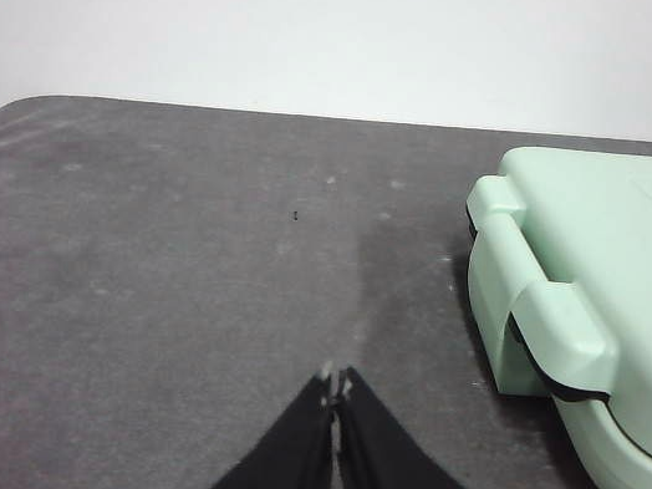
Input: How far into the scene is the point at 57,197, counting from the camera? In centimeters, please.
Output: 46.3
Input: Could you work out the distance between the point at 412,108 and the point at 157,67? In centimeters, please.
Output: 30.8
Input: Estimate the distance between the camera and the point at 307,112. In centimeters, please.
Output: 70.0
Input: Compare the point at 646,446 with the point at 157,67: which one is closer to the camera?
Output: point at 646,446
